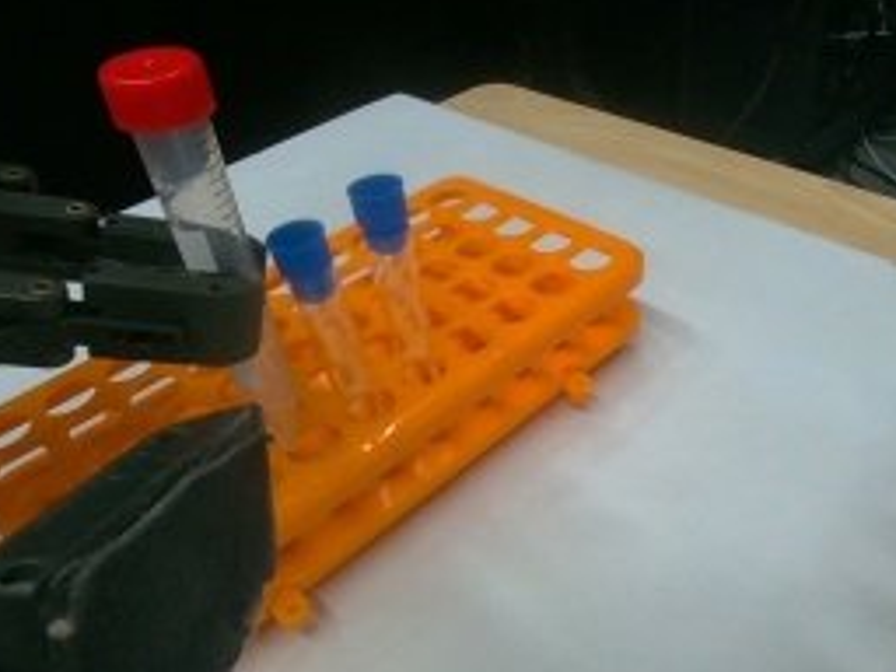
Assuming the lens faces south, is the blue cap at [295, 239] west or east of the red cap at [152, 78]?
a) west b) east
Answer: a
Sweeping the gripper from the image's right edge toward its left edge, which object does it meet first, the blue cap at [295, 239] or the red cap at [152, 78]?
a) the blue cap b) the red cap
Answer: a
